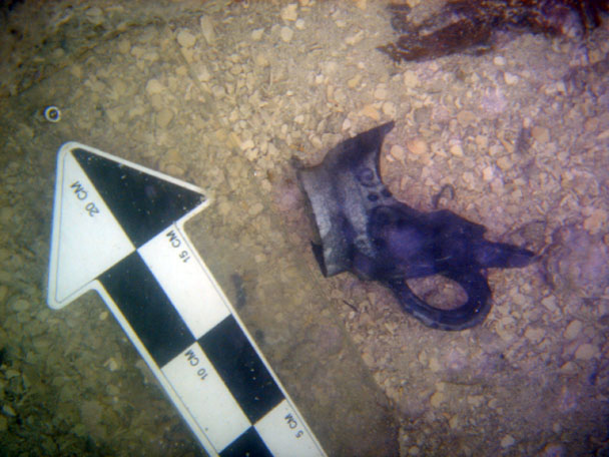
Question: How long is the broken ceramic vessel at (398,235) from one end to the other? A rough figure will do.
Answer: 11 centimeters

Question: In this picture, how far from the camera is the broken ceramic vessel at (398,235)? A rough figure will do.
Answer: 20 centimeters

